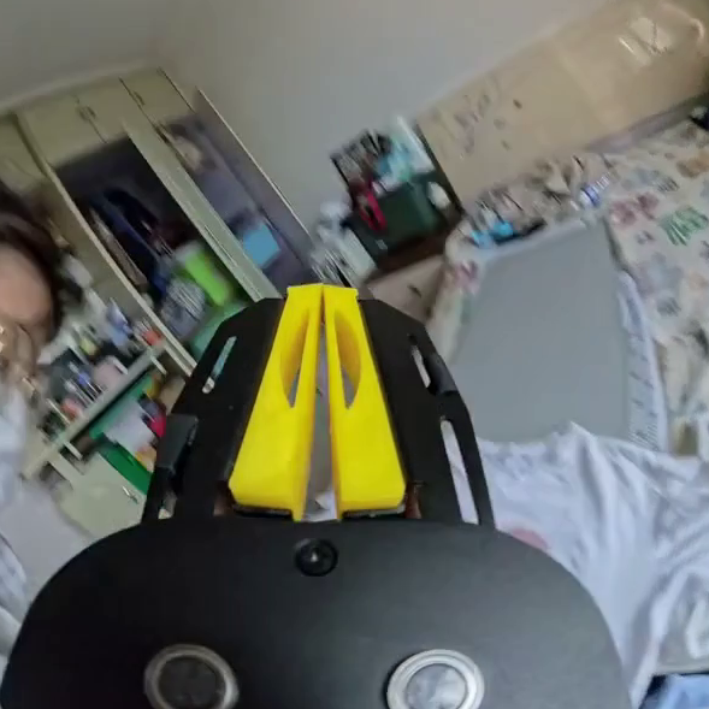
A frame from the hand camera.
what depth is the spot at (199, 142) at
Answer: 2285mm
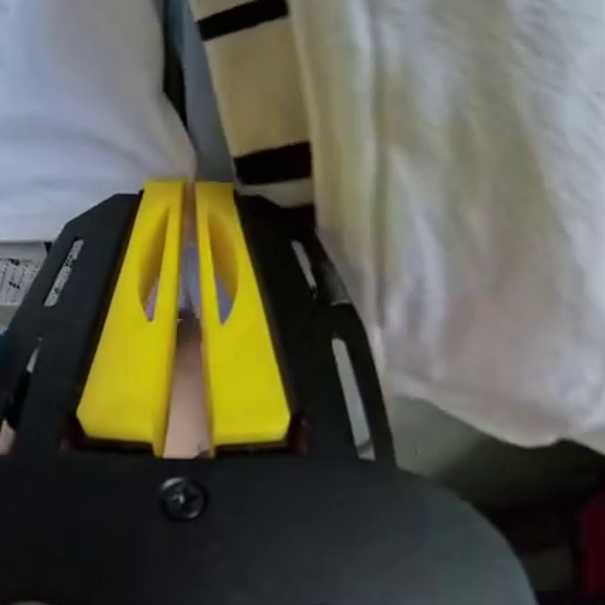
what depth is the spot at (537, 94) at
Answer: 74mm
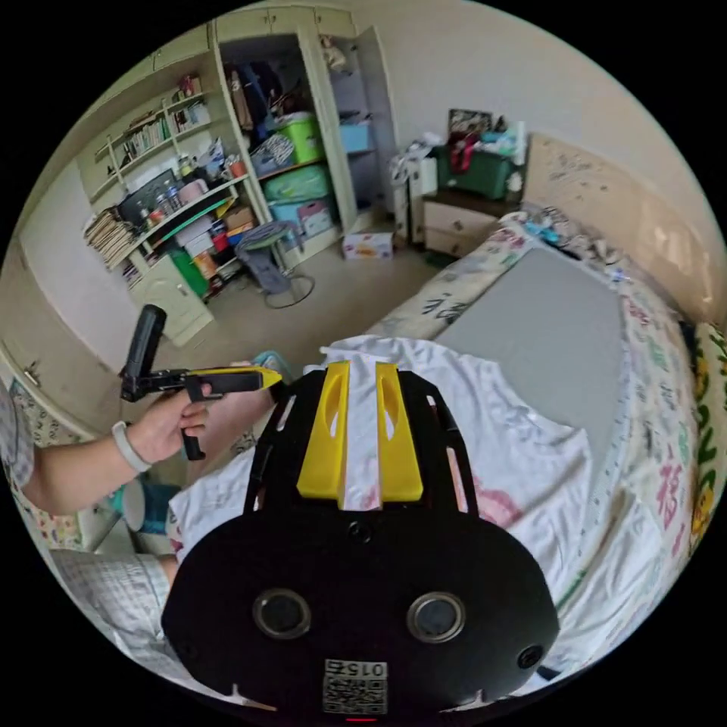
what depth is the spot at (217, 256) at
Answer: 1592mm
